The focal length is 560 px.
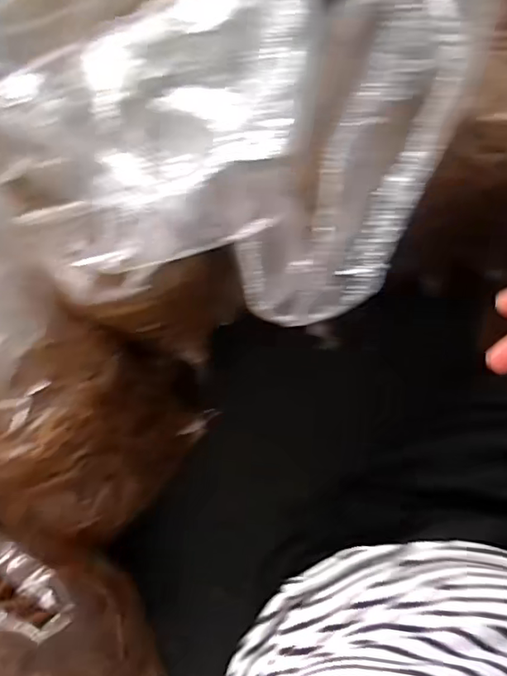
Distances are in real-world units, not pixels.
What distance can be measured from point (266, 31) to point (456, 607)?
0.37m

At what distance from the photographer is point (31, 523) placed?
69.5cm

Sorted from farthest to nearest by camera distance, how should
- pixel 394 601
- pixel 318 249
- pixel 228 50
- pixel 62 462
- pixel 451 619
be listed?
pixel 62 462
pixel 228 50
pixel 318 249
pixel 394 601
pixel 451 619

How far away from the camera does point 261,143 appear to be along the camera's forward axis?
36.4 cm

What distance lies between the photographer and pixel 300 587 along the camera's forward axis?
0.36 meters

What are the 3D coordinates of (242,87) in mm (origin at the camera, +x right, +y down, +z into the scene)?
(-8, -174, 404)

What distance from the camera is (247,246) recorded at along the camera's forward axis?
39.8cm

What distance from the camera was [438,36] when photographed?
408 mm

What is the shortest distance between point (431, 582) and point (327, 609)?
0.07 meters

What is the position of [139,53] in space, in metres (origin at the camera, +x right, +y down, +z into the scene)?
(-0.084, -0.208, 0.426)

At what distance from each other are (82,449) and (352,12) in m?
0.47

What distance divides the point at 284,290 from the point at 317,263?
0.03 meters

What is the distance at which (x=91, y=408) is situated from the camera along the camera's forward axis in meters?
0.57

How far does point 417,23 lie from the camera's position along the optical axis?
16.28 inches

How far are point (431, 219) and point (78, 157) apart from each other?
1.186 ft

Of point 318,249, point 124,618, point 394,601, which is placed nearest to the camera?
point 394,601

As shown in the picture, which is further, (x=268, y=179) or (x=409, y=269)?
(x=409, y=269)

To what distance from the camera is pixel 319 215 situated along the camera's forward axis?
36.8 centimetres

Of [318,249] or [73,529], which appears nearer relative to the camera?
[318,249]

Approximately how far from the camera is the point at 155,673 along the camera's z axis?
0.76 meters

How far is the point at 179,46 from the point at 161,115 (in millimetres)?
48

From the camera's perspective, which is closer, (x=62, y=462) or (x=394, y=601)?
(x=394, y=601)

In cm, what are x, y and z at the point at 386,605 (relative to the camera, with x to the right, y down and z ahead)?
(7.8, 15.7, 32.1)
